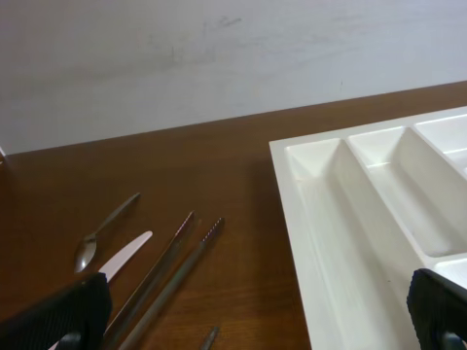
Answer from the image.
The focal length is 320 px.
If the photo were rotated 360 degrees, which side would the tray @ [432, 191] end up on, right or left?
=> right
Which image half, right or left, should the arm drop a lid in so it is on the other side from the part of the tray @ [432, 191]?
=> left
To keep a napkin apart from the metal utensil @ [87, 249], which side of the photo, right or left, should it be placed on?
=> right
